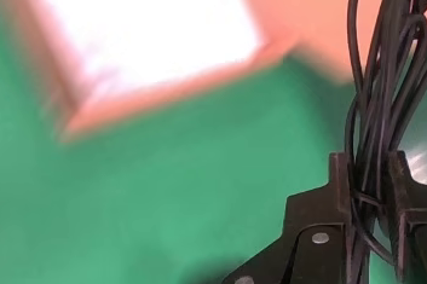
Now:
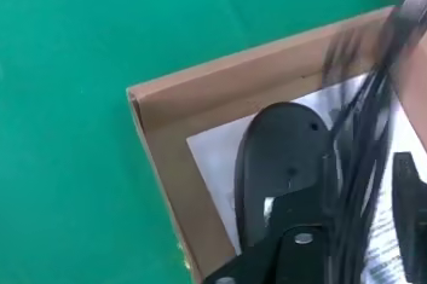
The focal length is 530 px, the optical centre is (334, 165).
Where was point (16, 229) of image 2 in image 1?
out of view
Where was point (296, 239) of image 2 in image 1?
on the gripper
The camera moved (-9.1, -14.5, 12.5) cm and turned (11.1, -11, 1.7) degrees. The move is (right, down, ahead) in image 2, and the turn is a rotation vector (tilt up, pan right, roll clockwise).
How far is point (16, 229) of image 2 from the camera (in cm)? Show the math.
In image 1: out of view, so can't triangulate
Estimated depth ≈ 28.8 cm
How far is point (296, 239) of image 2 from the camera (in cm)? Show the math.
In image 1: it moves with the camera, so can't triangulate
Estimated depth ≈ 11.1 cm
